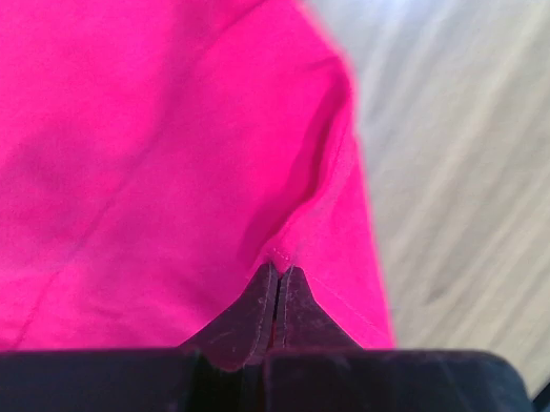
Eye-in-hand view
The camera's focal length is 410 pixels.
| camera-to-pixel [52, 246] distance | 142 mm |
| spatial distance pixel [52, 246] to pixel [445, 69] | 147 mm |
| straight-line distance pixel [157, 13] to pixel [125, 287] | 93 mm |
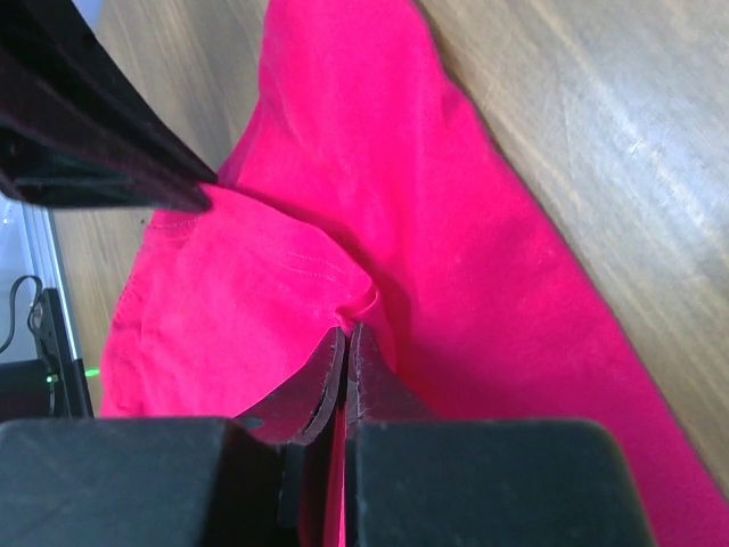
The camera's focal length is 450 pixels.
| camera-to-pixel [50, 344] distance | 429 mm |
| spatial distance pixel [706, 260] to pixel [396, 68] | 105 mm |
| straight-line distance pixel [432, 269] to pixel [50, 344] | 436 mm |
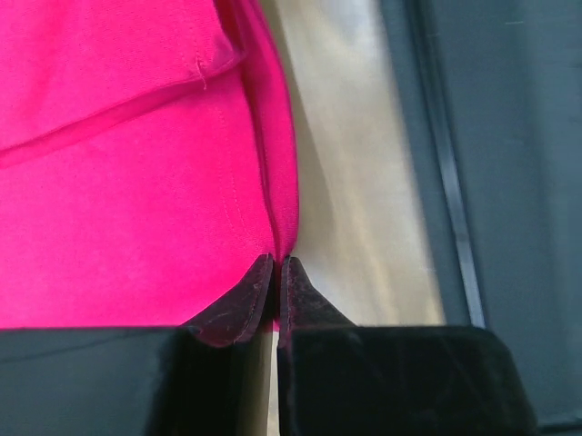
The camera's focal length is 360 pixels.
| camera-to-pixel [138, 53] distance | 170 mm |
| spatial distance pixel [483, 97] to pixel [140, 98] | 166 mm |
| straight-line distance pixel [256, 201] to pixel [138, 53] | 91 mm |
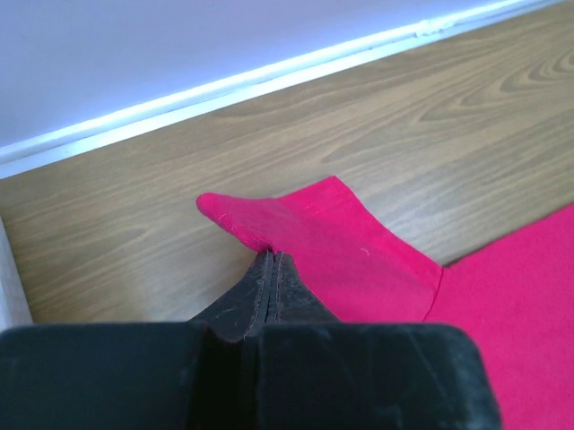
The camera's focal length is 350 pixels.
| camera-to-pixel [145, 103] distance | 272 mm |
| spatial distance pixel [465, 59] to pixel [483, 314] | 231 mm |
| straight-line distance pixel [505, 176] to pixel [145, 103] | 312 mm |
